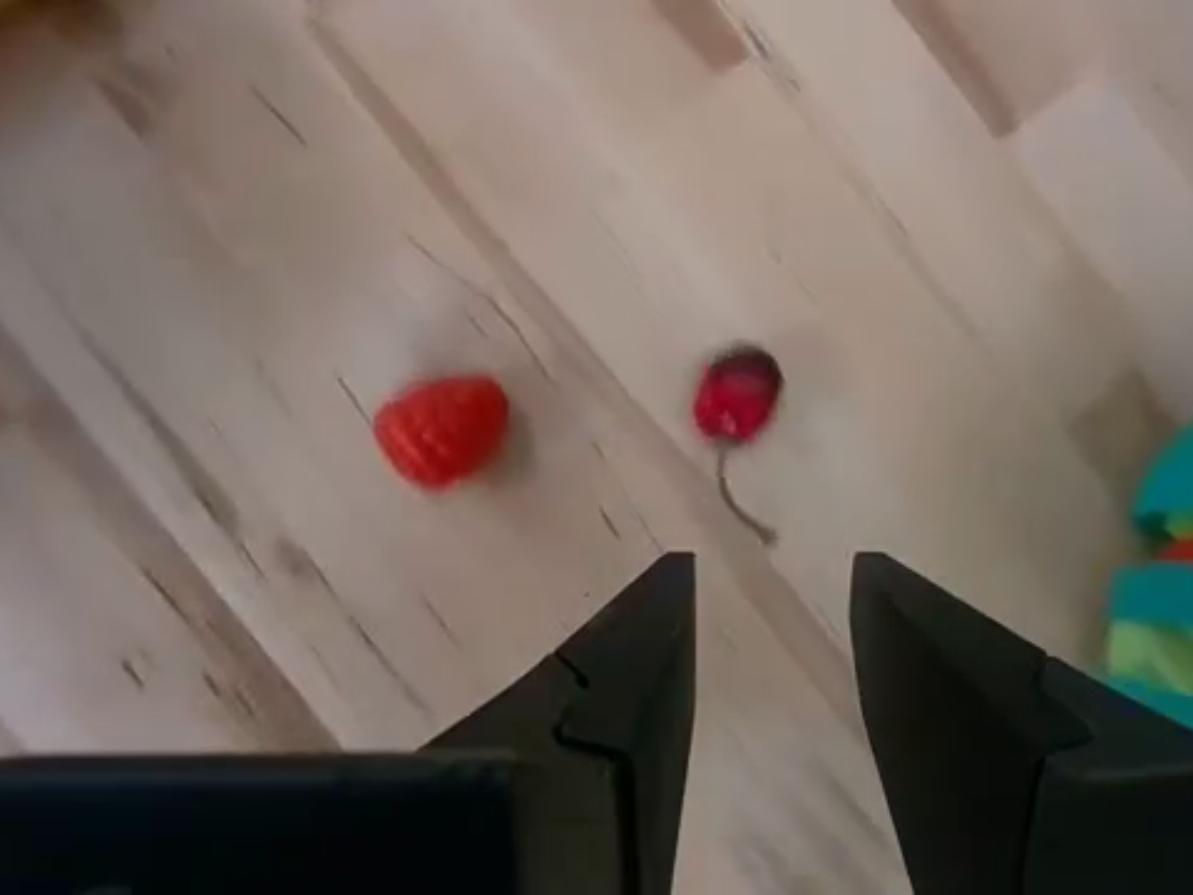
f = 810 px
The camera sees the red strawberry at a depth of 16.2 centimetres.
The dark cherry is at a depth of 18.0 centimetres.
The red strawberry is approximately 2.8 centimetres in width.
